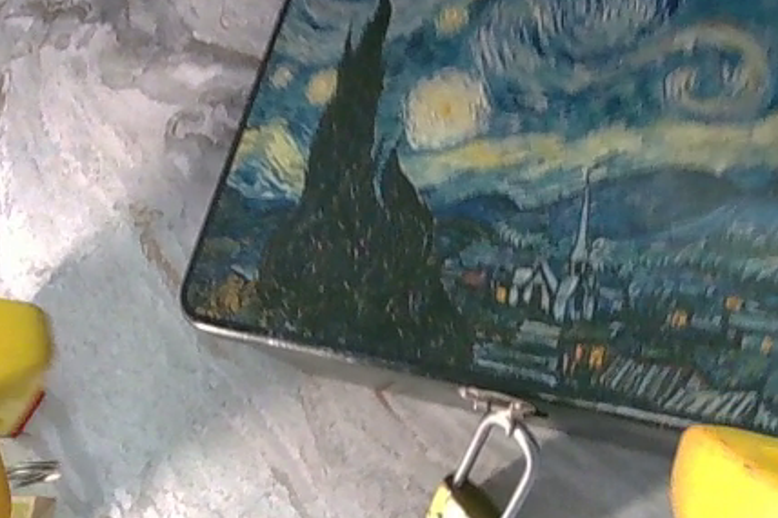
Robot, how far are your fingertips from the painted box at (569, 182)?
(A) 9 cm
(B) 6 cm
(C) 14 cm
(C) 14 cm
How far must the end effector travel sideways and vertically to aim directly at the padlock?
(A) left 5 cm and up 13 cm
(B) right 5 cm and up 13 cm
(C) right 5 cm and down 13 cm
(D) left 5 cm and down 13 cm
(C) right 5 cm and down 13 cm
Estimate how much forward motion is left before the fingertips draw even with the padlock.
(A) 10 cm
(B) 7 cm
(A) 10 cm
